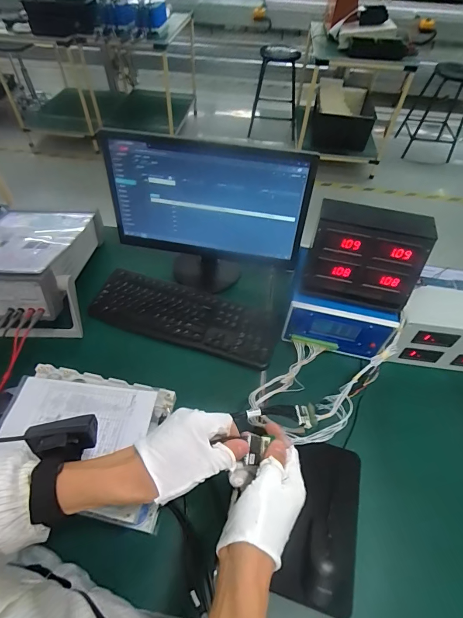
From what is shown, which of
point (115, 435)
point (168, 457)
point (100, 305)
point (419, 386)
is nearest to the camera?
point (168, 457)

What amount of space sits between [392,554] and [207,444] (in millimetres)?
450

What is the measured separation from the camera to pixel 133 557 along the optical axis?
554 mm

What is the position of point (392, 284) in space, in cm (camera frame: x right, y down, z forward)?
(28.9, -4.6, 61.6)

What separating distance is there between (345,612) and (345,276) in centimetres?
51.1

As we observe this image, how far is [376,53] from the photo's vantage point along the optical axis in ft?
6.149

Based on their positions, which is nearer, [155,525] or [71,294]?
[155,525]

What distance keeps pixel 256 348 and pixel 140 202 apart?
1.379ft

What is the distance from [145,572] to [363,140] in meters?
2.473

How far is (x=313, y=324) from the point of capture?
2.315 feet

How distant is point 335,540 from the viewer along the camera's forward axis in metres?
0.554

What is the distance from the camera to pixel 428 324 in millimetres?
654

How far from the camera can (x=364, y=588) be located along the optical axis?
1.795 ft

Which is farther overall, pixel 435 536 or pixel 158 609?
pixel 435 536

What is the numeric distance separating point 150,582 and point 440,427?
0.607 metres

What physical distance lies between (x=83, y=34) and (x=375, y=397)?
2.631m

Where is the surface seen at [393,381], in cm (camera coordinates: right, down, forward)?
(33.7, 15.0, 72.6)

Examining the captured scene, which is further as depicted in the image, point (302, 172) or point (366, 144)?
point (366, 144)

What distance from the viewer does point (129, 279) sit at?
864mm

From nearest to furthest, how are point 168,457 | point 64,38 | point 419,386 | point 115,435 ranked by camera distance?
point 168,457
point 115,435
point 419,386
point 64,38

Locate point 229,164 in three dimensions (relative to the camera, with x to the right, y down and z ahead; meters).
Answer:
(-0.003, -0.286, 0.663)

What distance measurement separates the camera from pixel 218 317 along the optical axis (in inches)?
31.14

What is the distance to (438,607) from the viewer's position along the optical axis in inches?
21.60
